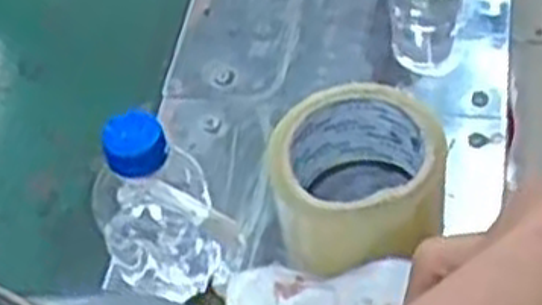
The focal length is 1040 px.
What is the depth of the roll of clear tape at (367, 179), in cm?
63.4
